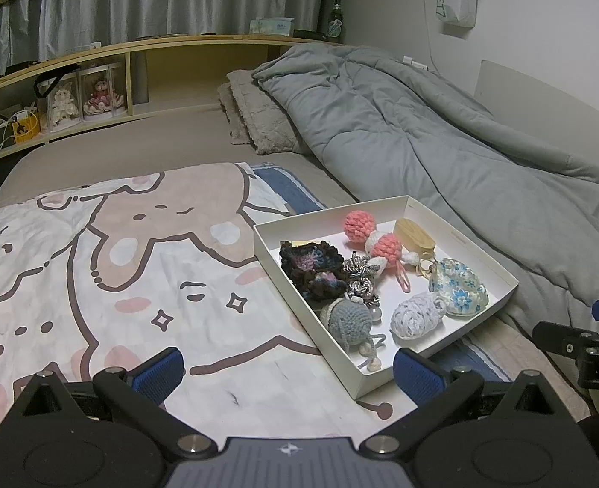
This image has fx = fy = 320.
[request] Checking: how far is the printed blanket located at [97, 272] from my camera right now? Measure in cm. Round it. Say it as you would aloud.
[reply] Thirty-nine centimetres.
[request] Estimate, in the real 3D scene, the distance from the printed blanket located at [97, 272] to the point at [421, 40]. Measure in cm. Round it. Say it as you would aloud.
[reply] One hundred thirty-one centimetres.
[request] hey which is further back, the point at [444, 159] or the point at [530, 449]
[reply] The point at [444, 159].
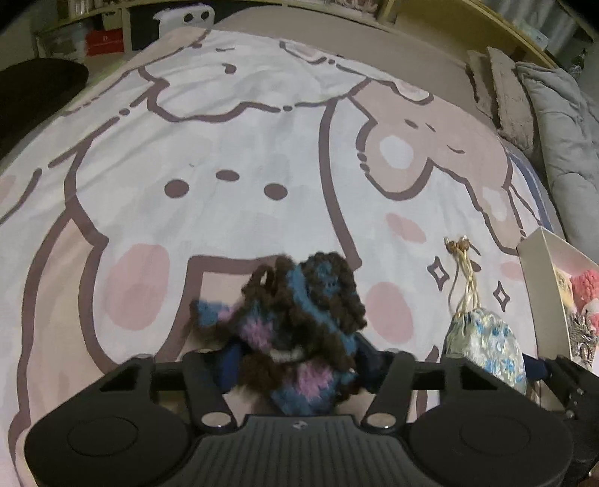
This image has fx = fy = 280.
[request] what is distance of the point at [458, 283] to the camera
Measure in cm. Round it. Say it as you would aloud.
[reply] Twenty-three centimetres.
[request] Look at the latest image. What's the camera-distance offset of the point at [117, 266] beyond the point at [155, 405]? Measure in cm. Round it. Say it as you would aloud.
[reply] Ten centimetres.
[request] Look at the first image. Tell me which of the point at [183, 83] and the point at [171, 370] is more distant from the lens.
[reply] The point at [183, 83].
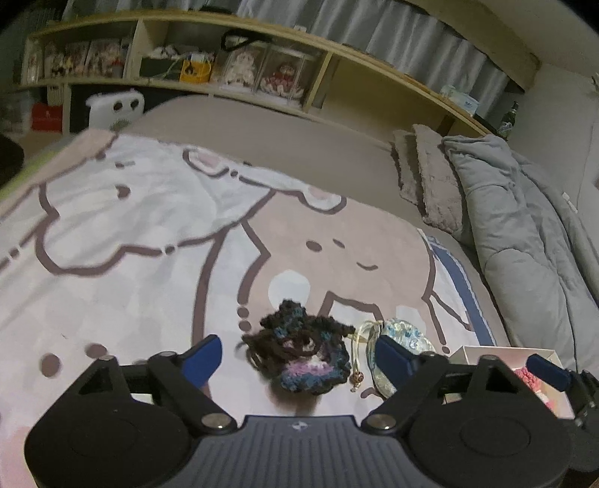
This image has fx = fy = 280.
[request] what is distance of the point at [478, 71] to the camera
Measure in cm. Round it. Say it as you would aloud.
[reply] Eighty-six centimetres.
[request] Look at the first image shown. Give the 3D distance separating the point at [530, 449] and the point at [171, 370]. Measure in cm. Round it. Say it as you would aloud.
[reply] Twelve centimetres.
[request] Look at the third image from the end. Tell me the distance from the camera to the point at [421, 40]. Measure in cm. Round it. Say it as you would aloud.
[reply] One hundred one centimetres.
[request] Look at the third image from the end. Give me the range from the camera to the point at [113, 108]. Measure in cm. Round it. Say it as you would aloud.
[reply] Ninety-seven centimetres.
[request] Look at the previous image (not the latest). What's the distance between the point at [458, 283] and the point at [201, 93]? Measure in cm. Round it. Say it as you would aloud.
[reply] Thirty-five centimetres.
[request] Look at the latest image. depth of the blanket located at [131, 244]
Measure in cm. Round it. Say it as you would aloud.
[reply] Twenty-six centimetres.
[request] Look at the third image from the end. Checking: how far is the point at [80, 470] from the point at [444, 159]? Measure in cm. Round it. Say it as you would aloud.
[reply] Sixty-six centimetres.
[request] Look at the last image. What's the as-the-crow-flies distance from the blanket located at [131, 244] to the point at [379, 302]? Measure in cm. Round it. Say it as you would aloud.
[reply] Thirty centimetres.
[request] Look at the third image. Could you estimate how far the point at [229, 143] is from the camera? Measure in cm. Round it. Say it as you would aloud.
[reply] Fifty-four centimetres.
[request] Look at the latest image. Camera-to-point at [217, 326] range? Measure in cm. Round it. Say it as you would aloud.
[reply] Twenty-four centimetres.
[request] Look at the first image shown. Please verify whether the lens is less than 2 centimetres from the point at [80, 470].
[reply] No.
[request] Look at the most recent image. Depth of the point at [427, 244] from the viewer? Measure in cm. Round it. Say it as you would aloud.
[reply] Forty-nine centimetres.
